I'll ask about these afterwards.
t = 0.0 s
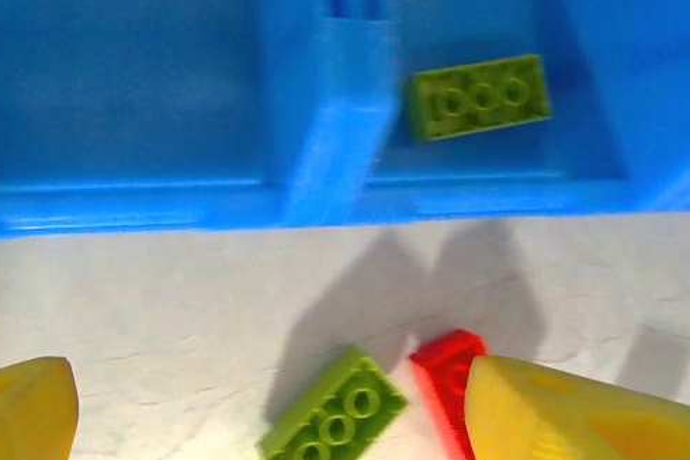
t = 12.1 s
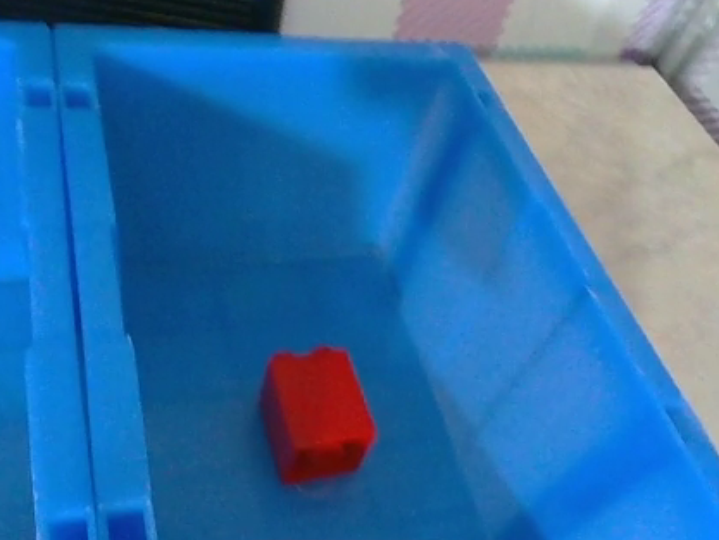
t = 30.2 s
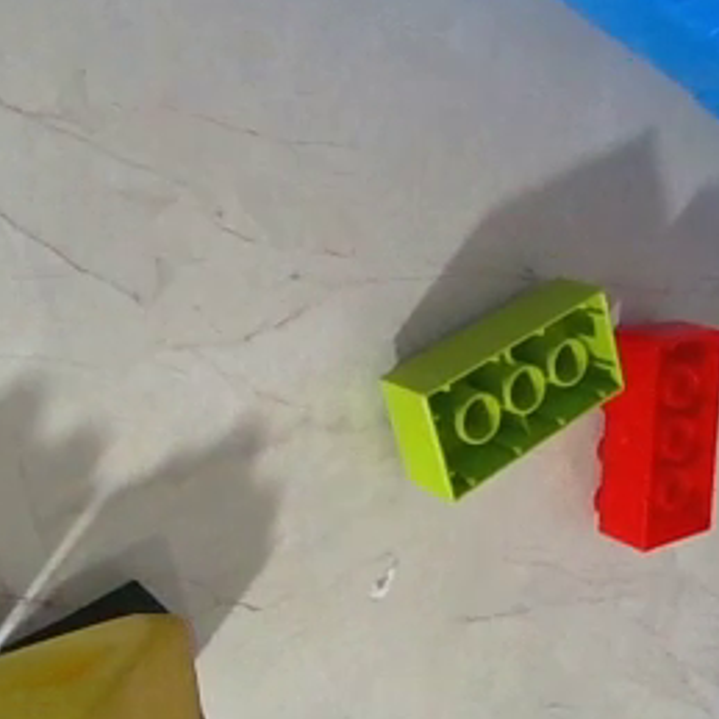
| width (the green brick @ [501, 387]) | 3.7 centimetres |
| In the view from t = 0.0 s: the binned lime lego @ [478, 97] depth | 26.3 centimetres |
